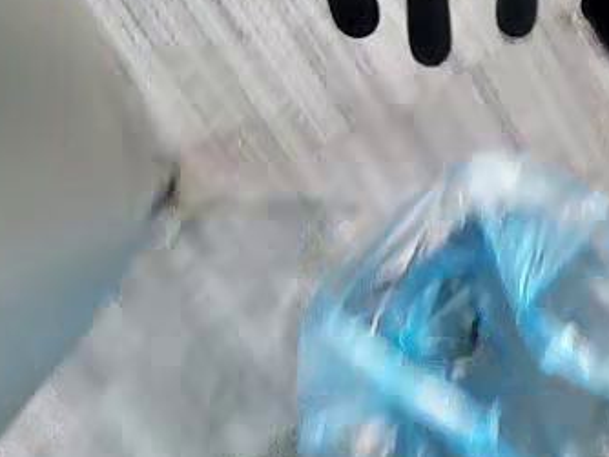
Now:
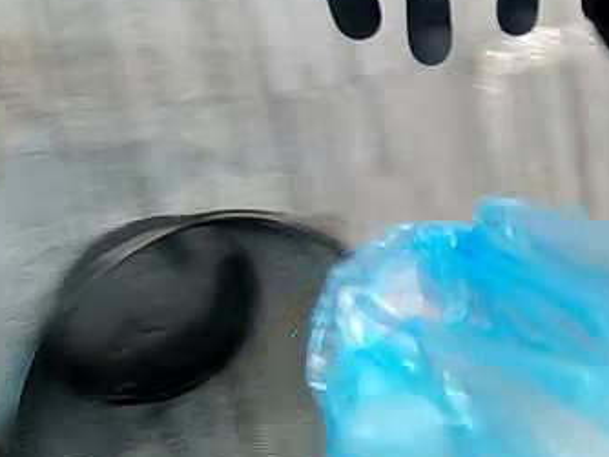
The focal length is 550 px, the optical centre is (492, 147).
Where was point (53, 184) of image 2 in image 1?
[255, 252]
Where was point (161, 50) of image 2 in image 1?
[294, 113]
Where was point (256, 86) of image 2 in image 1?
[377, 116]
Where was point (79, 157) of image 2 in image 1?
[266, 224]
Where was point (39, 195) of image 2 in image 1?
[248, 265]
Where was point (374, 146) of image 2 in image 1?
[492, 134]
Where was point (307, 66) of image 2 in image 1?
[412, 83]
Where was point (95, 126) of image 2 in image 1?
[269, 194]
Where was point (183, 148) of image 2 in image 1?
[340, 190]
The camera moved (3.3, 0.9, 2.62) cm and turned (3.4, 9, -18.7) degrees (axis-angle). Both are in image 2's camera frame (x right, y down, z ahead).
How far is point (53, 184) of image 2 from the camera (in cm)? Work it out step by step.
Match in image 1: (255, 252)
Lens distortion: small
Corrected for the turn = (255, 252) rotated by (-3.4, -9, 18.7) degrees = (113, 192)
Shift in x = 113 - 53 = 60 px
Pixels from centre = 113 - 492 = -379 px
Depth = (focal length * move right - pixels from centre * move ahead) / shift = (550 * 3.3 - (-379) * 2.62) / 60 = (1815 - (-992.98)) / 60 = 2807.98 / 60 = 46.8 cm
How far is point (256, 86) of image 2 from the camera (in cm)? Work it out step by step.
Match in image 1: (377, 116)
Lens distortion: small
Corrected for the turn = (377, 116) rotated by (-3.4, -9, 18.7) degrees = (297, 96)
Shift in x = 297 - 256 = 41 px
Pixels from centre = 297 - 492 = -195 px
Depth = (focal length * move right - pixels from centre * move ahead) / shift = (550 * 3.3 - (-195) * 2.62) / 41 = (1815 - (-510.9)) / 41 = 2325.9 / 41 = 56.7 cm
